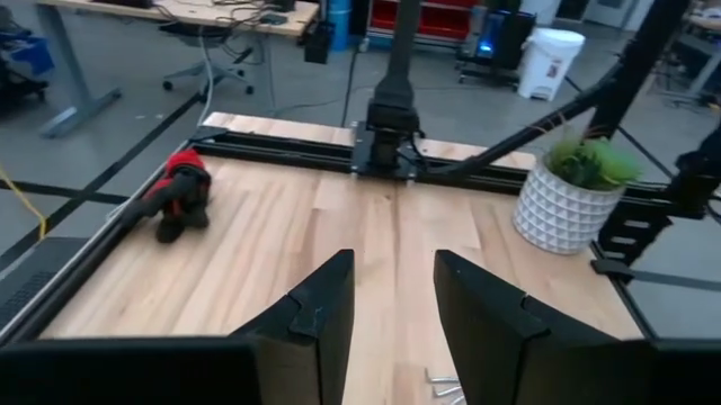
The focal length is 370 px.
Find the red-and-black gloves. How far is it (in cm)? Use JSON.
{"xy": [178, 195], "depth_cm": 51.5}
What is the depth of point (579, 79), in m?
3.954
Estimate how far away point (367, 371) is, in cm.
40.0
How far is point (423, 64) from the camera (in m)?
4.168
